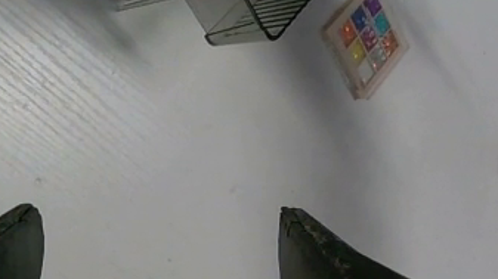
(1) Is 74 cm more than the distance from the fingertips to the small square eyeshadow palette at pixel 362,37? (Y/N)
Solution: Y.
